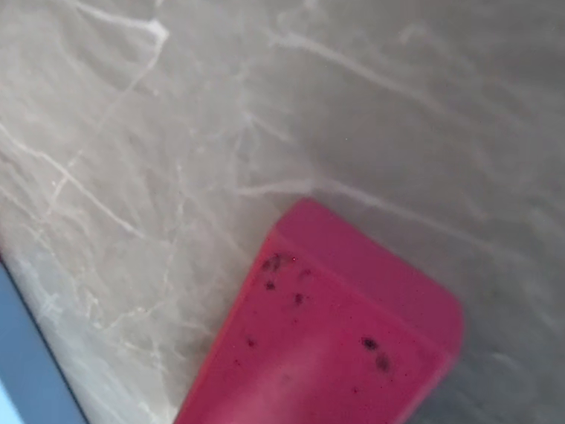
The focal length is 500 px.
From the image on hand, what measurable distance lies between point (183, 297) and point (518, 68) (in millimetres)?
68

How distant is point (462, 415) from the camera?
0.083 meters

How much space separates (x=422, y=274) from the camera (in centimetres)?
7.8

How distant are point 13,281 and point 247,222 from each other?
0.069 meters

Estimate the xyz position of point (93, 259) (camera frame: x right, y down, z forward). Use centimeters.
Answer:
(-4.1, 1.0, 10.5)

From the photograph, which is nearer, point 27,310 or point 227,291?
point 227,291

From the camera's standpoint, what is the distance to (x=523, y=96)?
6.7 cm

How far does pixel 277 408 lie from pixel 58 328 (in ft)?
0.218

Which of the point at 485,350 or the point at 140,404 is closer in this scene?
the point at 485,350

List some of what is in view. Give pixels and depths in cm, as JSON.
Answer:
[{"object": "pink block", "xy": [308, 376], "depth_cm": 7.3}]

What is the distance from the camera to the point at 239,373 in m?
0.078

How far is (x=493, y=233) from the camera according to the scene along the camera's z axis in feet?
0.239

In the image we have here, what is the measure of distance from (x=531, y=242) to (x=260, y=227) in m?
0.041

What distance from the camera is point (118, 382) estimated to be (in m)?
0.114

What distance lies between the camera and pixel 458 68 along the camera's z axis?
0.068m

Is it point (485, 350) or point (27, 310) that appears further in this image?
point (27, 310)

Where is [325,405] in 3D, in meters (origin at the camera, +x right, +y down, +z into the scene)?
(0.006, 0.026, 0.073)

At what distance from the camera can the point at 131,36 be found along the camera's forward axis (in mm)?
85
